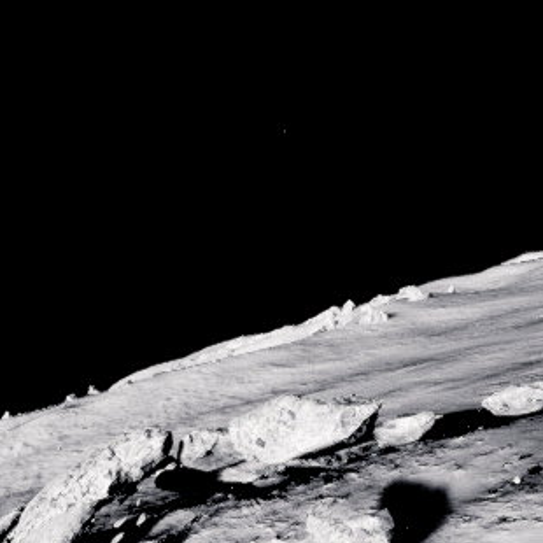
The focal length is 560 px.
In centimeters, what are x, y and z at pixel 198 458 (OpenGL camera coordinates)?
(-89, -226, -643)

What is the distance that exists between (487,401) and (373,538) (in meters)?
2.65

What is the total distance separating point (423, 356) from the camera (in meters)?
58.7

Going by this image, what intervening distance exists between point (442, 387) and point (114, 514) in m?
23.3

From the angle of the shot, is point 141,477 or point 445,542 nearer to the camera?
point 445,542

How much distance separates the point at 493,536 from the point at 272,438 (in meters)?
2.50

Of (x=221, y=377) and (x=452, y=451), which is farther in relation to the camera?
(x=221, y=377)

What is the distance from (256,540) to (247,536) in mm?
173

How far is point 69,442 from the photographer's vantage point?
62.8 meters

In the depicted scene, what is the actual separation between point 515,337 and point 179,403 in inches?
1414

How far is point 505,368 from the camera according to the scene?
40.3m

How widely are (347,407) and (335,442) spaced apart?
1.16 ft

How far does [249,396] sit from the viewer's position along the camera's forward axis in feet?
199

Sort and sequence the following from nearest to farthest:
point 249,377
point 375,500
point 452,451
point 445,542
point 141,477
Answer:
1. point 445,542
2. point 375,500
3. point 452,451
4. point 141,477
5. point 249,377

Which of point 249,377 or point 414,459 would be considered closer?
point 414,459

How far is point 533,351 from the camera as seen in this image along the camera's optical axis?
44.3 meters

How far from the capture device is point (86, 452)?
55.3 metres

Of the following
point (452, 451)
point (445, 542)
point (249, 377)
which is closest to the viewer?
point (445, 542)

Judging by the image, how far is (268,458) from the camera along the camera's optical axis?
5956 mm

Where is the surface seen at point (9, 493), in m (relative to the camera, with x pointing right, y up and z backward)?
(-25.04, -21.48, -48.21)

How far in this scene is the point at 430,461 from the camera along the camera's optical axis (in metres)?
5.46

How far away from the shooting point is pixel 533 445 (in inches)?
198

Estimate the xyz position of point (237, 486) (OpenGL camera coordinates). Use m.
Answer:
(-0.57, -3.36, -8.41)
